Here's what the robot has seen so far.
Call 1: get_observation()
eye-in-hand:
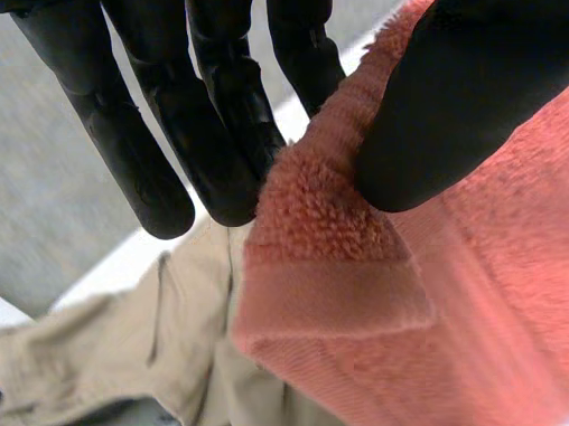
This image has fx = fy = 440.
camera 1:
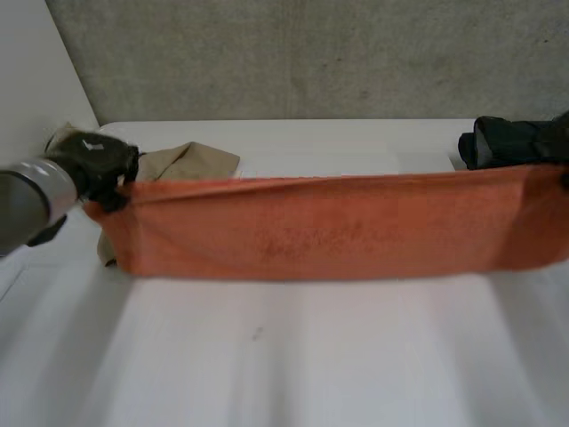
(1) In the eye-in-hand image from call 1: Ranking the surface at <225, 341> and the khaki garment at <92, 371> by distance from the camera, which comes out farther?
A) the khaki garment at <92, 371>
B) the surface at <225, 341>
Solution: A
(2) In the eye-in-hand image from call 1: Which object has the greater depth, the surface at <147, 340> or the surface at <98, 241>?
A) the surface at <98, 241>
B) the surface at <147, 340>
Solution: A
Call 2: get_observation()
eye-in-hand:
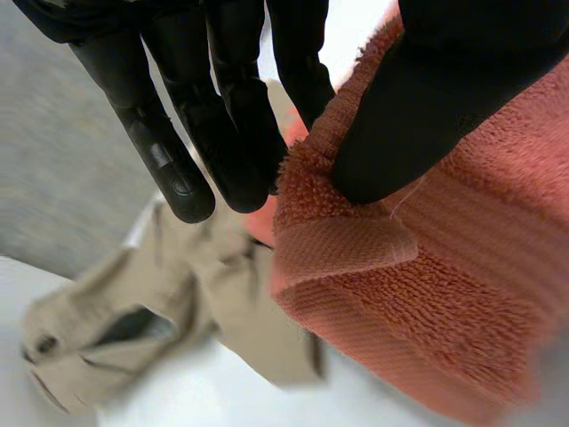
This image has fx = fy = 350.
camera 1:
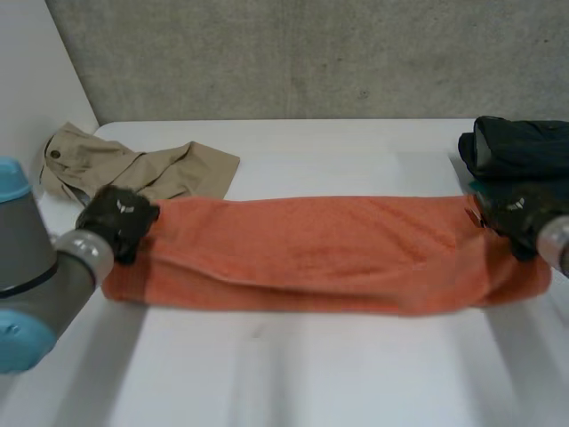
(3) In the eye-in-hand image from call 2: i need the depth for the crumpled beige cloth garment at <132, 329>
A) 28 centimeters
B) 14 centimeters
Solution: A
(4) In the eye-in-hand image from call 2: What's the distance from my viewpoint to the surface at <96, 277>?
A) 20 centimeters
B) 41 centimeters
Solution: B
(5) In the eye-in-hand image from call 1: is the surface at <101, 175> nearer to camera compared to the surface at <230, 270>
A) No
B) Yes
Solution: A
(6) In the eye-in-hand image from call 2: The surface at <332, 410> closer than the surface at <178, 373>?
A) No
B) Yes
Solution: B
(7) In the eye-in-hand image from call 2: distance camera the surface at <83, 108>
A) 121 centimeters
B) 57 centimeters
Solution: B
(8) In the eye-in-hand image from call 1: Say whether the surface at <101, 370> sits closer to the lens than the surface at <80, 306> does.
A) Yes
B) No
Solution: A
